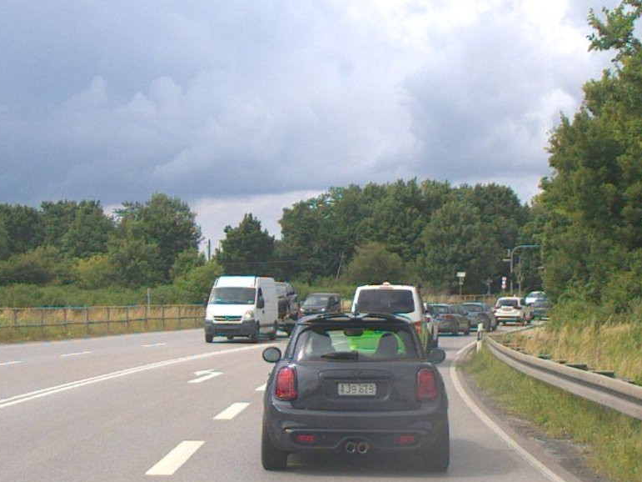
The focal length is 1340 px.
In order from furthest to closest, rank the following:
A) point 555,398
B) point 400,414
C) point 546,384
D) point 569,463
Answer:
point 546,384
point 555,398
point 569,463
point 400,414

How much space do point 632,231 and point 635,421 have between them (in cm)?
3183

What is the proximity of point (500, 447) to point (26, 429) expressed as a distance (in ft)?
19.0

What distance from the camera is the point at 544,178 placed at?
162 feet

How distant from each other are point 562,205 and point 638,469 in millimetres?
38770

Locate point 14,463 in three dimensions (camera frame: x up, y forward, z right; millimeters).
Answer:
(-2009, 12633, -2907)

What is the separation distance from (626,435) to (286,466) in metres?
3.77

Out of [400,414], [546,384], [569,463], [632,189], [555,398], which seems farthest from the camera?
[632,189]

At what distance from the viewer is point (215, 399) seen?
21520 millimetres

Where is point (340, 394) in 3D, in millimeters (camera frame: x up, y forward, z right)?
(-1269, 11653, 175)

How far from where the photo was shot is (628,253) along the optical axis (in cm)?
4410

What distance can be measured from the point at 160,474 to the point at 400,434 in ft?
7.20

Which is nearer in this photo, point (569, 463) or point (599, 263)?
point (569, 463)

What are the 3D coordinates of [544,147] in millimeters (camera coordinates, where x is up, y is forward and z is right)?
(3406, 51979, 8566)

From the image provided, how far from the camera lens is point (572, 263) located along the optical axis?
46167 millimetres

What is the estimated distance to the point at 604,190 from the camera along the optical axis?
1790 inches

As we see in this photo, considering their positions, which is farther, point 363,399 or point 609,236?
point 609,236

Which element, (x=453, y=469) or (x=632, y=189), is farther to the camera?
(x=632, y=189)

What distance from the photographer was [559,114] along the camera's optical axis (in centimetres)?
4778

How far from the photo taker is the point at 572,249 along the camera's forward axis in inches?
1853

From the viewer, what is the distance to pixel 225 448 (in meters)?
14.2

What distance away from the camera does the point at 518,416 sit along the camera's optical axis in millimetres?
18793

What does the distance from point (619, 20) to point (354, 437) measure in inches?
305
